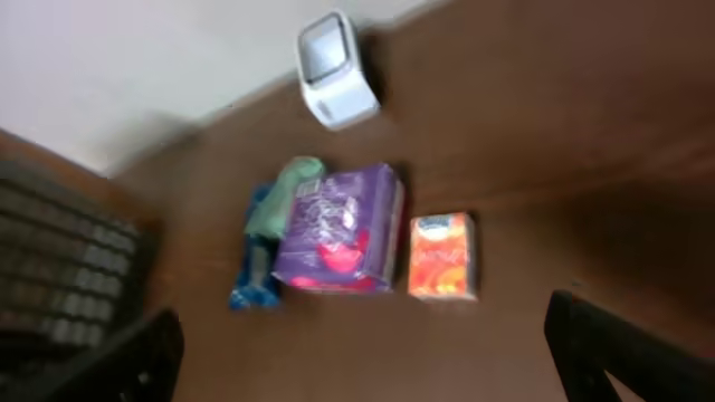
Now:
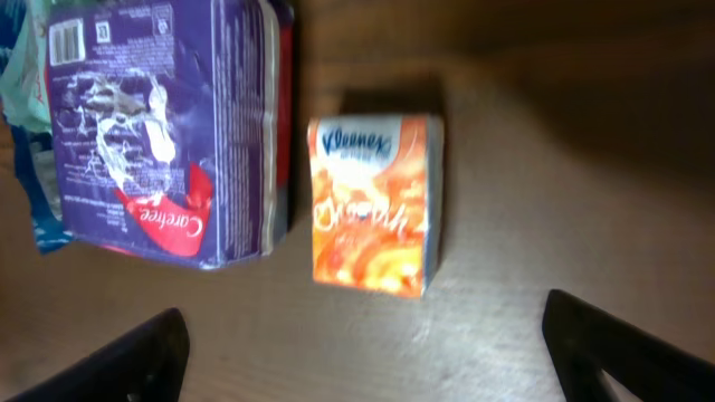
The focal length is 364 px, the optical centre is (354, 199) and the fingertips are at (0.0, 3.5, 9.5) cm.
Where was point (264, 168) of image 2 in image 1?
[389, 238]
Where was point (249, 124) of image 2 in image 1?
[386, 217]
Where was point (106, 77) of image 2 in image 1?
[325, 197]
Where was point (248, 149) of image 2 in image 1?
[384, 226]
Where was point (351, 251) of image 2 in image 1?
[430, 273]
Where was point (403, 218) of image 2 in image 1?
[455, 255]
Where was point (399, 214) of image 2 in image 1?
[453, 253]
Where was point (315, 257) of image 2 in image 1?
[411, 279]
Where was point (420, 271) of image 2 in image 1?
[465, 279]
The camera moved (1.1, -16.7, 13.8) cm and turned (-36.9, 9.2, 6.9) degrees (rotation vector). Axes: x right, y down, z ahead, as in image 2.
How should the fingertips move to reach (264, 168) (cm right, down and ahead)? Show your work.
Same point in image 1: (389, 238)
Lens distortion: small
Without the rotation = (389, 238) rotated by (36.9, -9.2, -6.9) degrees = (318, -19)
Shift in y = -19 − 168 = -187 px
Pixels from centre = -19 − 199 = -218 px
Depth = (focal length × move down − pixels from centre × move ahead) / shift = (364 × (-16.7) − (-218) × 13.8) / (-187) = (-6078.8 − (-3008.4)) / (-187) = -3070.4 / (-187) = 16.4 cm
Right of the camera = (x − centre x) × depth / focal length = (264 − 354) × 16.4 / 364 = -4.1 cm
Down from the camera = (y − centre y) × depth / focal length = (168 − 199) × 16.4 / 364 = -1.4 cm
From the fingertips = (right, down, depth) − fingertips = (-4.1, -1.4, 16.4) − (0.0, 3.5, 9.5) = (-4.1, -4.9, 6.9) cm
Would closing now pinch that exact spot? no
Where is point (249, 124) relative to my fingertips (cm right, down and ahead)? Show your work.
Same point in image 1: (386, 217)
Lens distortion: small
Without the rotation = (386, 217) rotated by (36.9, -9.2, -6.9) degrees = (311, -48)
Shift in y = -48 − 124 = -172 px
Pixels from centre = -48 − 199 = -247 px
Depth = (focal length × move down − pixels from centre × move ahead) / shift = (364 × (-16.7) − (-247) × 13.8) / (-172) = (-6078.8 − (-3408.6)) / (-172) = -2670.2 / (-172) = 15.5 cm
Right of the camera = (x − centre x) × depth / focal length = (249 − 354) × 15.5 / 364 = -4.5 cm
Down from the camera = (y − centre y) × depth / focal length = (124 − 199) × 15.5 / 364 = -3.2 cm
From the fingertips = (right, down, depth) − fingertips = (-4.5, -3.2, 15.5) − (0.0, 3.5, 9.5) = (-4.5, -6.7, 6.0) cm
Would closing now pinch that exact spot? no
